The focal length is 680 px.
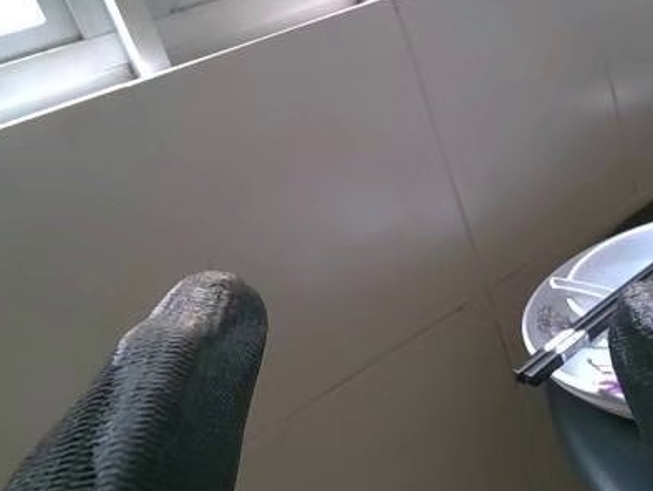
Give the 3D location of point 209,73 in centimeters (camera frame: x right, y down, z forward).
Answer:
(-7.2, -10.6, 42.5)

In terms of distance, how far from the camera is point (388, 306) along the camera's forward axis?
50.7 cm

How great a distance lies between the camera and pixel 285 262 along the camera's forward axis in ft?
1.525

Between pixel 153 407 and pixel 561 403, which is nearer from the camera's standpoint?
pixel 153 407

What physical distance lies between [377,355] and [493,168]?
176 millimetres

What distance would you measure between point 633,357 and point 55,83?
1.471 feet

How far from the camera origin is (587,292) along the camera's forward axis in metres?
0.410

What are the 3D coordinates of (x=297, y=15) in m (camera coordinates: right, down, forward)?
(-0.023, -0.180, 0.529)

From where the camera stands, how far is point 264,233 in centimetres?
45.5

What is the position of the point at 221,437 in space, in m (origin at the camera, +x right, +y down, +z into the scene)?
(-0.012, 0.023, 0.082)

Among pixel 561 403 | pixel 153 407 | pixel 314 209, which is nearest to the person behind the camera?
pixel 153 407

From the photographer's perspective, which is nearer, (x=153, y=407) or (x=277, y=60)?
(x=153, y=407)

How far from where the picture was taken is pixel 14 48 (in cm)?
45.7

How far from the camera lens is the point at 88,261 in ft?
1.343

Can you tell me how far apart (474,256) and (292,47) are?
21.9cm

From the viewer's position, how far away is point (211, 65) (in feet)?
1.393

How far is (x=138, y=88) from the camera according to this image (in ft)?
1.338

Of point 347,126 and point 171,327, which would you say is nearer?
point 171,327

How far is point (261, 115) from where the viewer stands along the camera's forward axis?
1.452 ft

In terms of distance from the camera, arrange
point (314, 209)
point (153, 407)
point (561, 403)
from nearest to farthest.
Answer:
point (153, 407) → point (561, 403) → point (314, 209)

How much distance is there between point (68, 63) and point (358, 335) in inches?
10.74

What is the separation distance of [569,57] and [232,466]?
1.798 feet

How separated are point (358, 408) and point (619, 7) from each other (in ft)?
1.368
